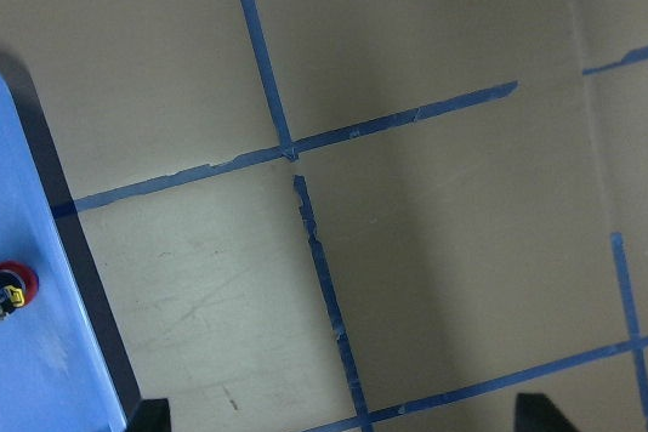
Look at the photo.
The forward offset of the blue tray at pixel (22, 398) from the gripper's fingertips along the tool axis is 0.28 metres.
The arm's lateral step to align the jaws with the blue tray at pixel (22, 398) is 0.23 metres left.
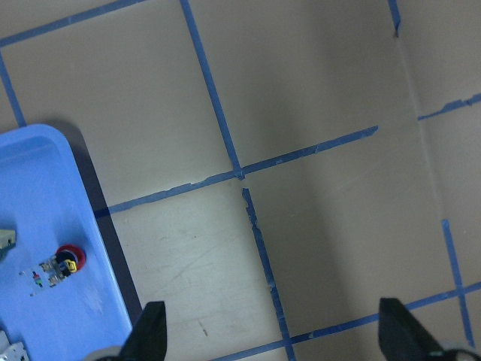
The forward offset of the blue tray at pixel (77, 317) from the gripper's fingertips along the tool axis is 0.29 metres.
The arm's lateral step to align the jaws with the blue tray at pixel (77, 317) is 0.24 metres left.
